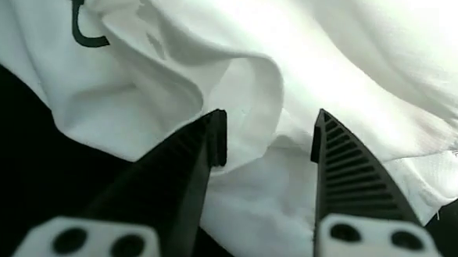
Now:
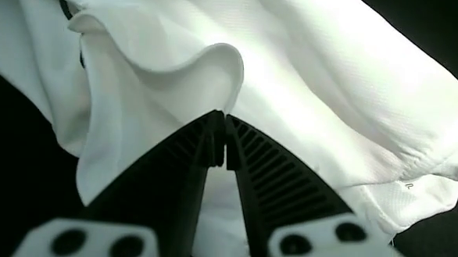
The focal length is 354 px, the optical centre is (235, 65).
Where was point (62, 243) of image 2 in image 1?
on the gripper
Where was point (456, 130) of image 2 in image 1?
out of view
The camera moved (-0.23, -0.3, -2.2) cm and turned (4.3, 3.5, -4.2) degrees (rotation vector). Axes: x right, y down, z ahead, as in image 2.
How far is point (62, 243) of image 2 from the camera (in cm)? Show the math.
Same point in image 1: it moves with the camera, so can't triangulate
Estimated depth ≈ 7.0 cm
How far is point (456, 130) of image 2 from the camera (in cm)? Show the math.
Same point in image 1: out of view, so can't triangulate
Estimated depth ≈ 15.0 cm
